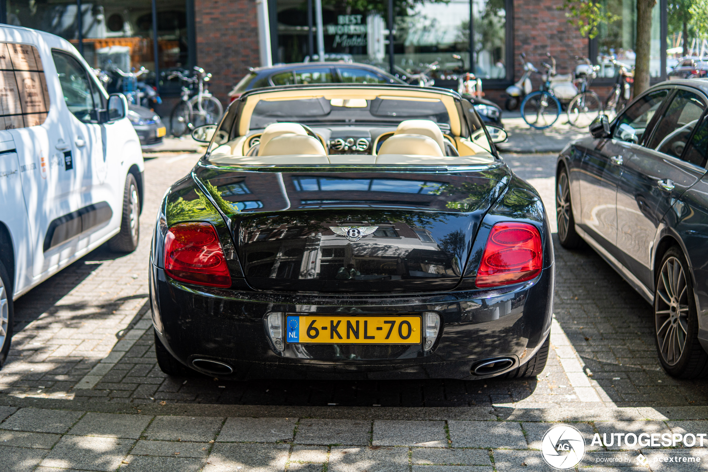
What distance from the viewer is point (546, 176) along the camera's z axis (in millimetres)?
9469

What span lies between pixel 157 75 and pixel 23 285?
14.8 metres

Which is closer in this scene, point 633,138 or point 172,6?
point 633,138

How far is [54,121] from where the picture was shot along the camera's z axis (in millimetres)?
4750

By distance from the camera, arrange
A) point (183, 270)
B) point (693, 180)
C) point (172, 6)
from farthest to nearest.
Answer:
point (172, 6) → point (693, 180) → point (183, 270)

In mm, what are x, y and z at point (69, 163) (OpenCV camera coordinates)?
(-1966, -499, 4902)

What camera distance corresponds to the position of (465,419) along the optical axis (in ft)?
9.73

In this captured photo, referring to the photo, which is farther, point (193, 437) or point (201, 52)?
point (201, 52)

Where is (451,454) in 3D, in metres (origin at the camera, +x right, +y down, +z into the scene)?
(0.36, 0.81, 2.63)

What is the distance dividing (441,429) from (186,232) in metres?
1.33

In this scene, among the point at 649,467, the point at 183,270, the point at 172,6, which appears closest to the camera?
the point at 649,467

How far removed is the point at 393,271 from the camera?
111 inches

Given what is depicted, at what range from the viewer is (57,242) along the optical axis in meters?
4.67

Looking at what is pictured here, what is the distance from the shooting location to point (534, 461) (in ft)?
8.49

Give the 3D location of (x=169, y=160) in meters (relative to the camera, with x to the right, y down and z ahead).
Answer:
(-3.03, -1.23, 11.62)

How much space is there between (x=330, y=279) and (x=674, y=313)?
185cm

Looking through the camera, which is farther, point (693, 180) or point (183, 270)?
point (693, 180)

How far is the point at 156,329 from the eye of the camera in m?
3.19

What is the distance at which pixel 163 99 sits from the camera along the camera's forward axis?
18.0m

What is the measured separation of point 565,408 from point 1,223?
3.07 meters

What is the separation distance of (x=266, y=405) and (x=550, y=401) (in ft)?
4.33

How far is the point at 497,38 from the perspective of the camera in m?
17.7

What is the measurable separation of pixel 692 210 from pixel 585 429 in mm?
1263
